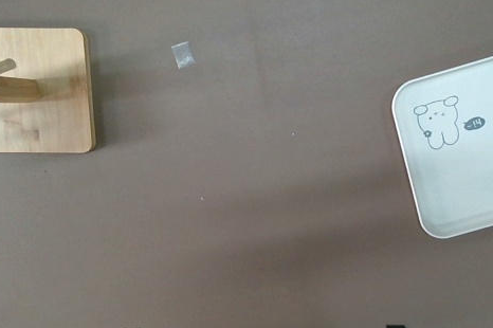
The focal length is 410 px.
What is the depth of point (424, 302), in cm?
58.6
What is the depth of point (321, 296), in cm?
58.7
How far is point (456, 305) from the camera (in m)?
0.586
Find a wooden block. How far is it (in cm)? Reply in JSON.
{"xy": [55, 123], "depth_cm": 54.2}
